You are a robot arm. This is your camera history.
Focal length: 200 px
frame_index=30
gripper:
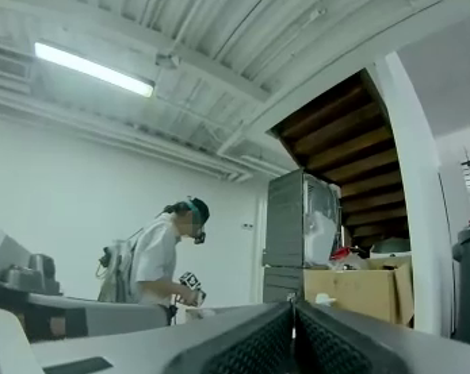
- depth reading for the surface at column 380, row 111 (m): 1.47
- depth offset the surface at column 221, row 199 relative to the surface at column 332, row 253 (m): 1.79
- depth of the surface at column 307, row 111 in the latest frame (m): 1.99
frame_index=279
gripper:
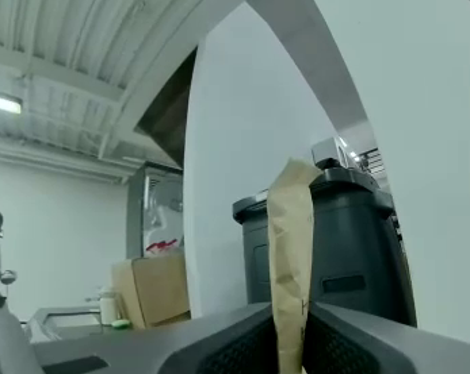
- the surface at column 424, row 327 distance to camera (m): 0.10
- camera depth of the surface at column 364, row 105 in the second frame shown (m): 0.20
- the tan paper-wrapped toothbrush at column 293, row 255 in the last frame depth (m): 0.08
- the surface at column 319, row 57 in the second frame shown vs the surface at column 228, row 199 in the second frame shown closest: surface at column 228, row 199 in the second frame shown
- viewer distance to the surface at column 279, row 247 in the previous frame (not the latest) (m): 1.62
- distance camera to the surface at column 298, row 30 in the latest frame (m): 3.48
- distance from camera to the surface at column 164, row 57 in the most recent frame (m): 1.50
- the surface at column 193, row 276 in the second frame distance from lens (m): 0.81
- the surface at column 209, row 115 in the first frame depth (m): 2.51
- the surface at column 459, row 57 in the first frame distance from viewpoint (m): 2.19
